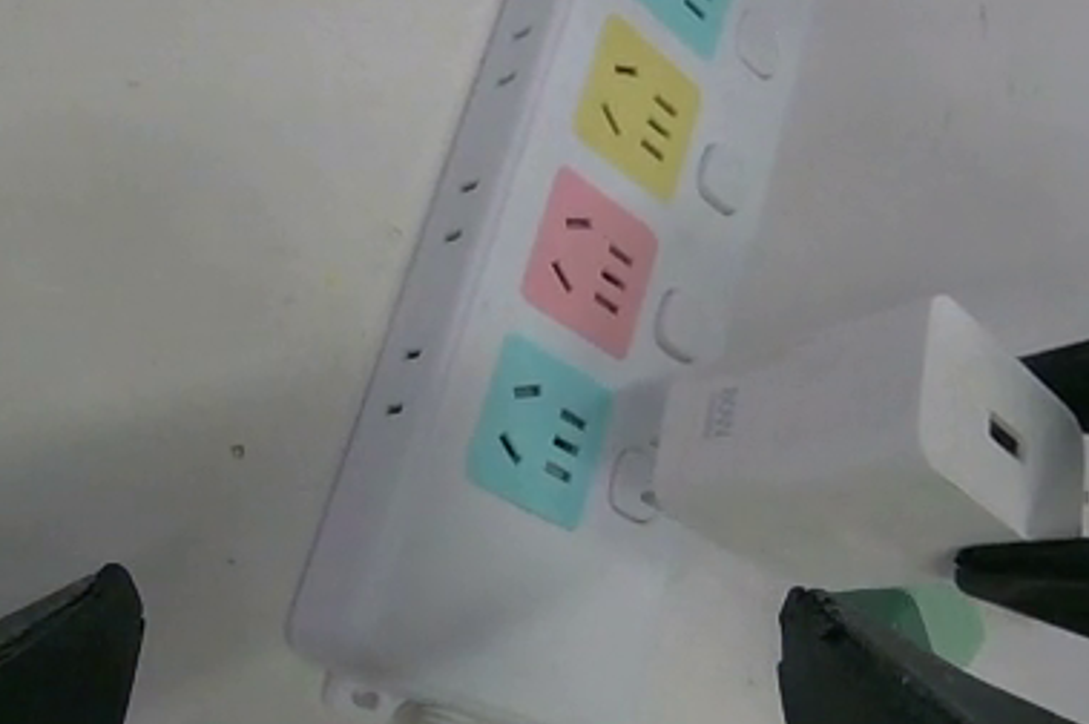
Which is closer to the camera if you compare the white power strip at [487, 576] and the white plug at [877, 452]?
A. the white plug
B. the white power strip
A
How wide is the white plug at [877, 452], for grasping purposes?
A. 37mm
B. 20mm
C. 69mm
C
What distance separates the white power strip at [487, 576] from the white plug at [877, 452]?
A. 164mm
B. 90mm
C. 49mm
B
